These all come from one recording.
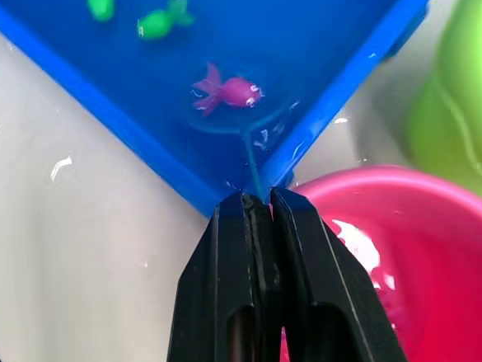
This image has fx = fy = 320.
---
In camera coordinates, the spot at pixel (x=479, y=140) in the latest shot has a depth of 4.9 inches.
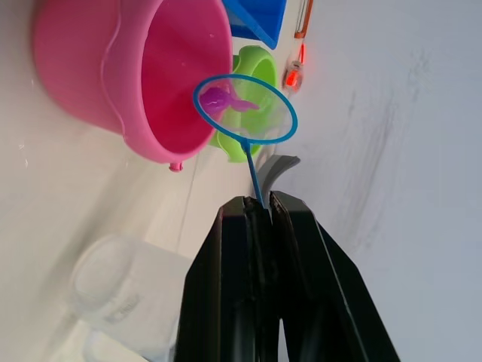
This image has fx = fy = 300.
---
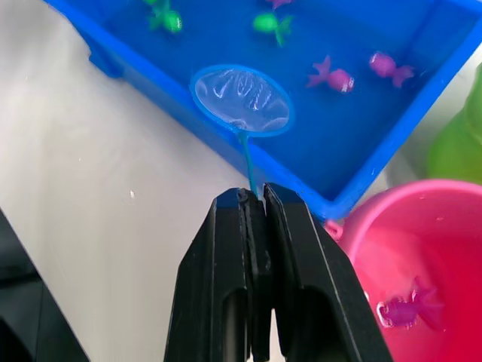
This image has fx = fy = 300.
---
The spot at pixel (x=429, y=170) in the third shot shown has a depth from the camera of 9.0 inches.
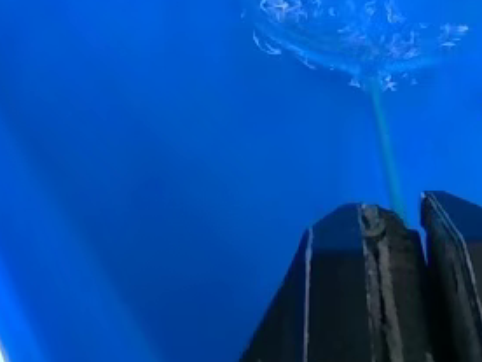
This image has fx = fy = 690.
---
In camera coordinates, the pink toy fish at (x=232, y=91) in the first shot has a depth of 7.6 inches.
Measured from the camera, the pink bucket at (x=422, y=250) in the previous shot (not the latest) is 8.0 inches away.
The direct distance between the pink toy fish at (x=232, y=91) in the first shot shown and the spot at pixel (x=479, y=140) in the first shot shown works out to 4.9 inches.
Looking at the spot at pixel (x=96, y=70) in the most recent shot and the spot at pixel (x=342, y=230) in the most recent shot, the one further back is the spot at pixel (x=96, y=70) in the most recent shot.
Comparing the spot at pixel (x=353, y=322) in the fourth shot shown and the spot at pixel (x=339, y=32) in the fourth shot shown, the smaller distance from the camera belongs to the spot at pixel (x=353, y=322) in the fourth shot shown.
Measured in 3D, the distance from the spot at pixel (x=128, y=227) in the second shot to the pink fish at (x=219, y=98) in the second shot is 7.6 inches.
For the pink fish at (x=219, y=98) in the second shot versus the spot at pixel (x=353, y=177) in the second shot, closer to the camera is the pink fish at (x=219, y=98) in the second shot.
